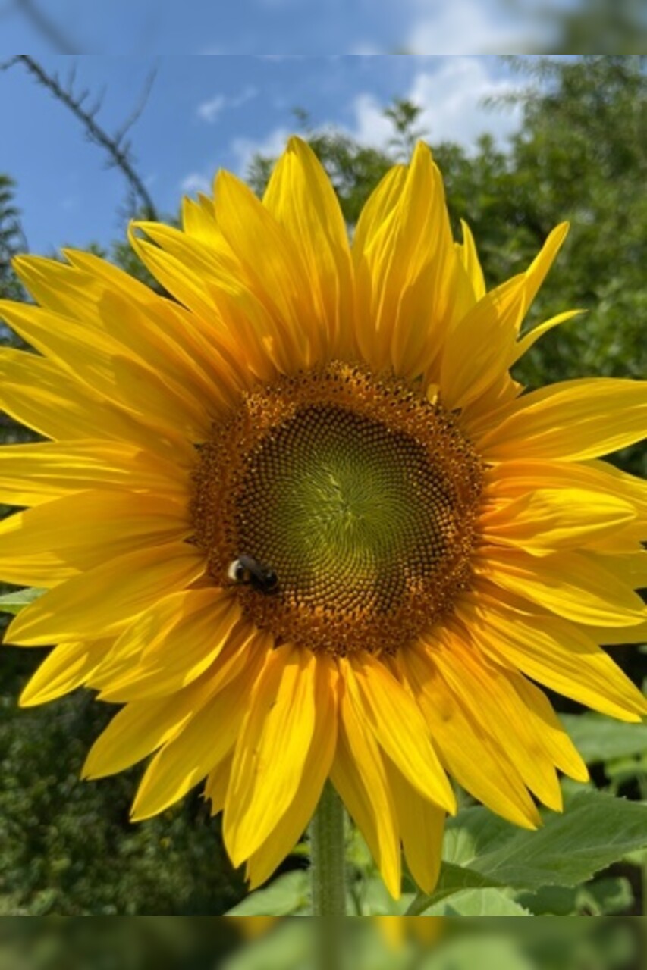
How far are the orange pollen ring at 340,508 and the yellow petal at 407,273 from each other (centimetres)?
9.1
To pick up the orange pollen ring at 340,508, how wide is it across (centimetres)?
10.6
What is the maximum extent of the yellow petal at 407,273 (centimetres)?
8.4
